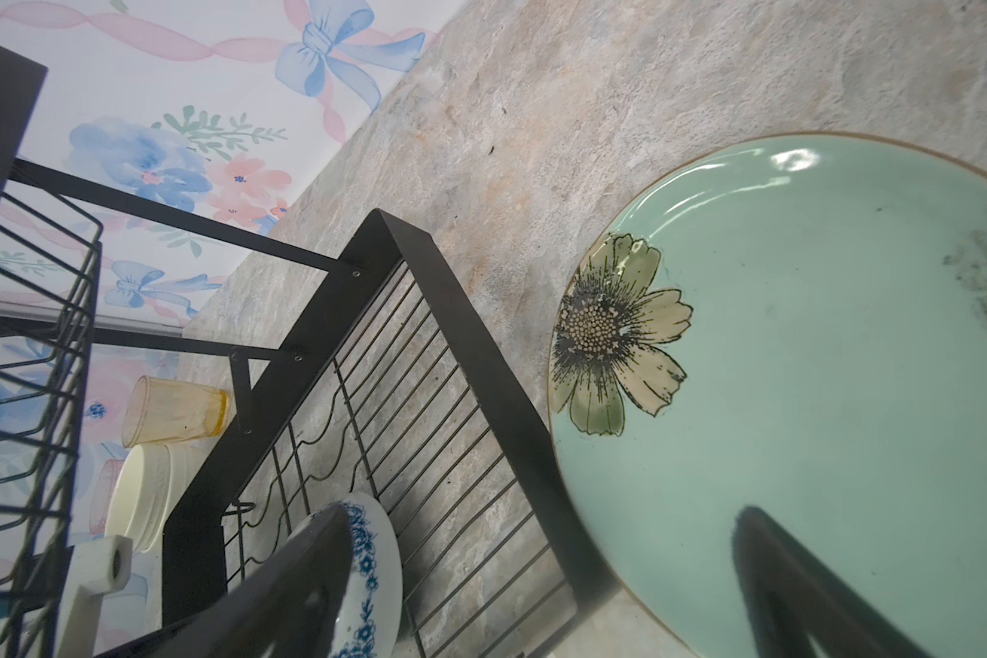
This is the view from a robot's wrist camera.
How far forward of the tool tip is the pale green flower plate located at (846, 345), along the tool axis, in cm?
Ignoring sideways offset, the pale green flower plate located at (846, 345) is ahead of the fingertips along the approach axis by 8cm.

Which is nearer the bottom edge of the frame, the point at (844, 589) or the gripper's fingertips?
The point at (844, 589) is nearer the bottom of the frame than the gripper's fingertips.

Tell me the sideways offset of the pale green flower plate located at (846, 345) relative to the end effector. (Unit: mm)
The left/right gap between the gripper fingers and the pale green flower plate located at (846, 345) measures 126mm right.

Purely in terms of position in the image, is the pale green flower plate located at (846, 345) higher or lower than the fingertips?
The pale green flower plate located at (846, 345) is higher in the image.

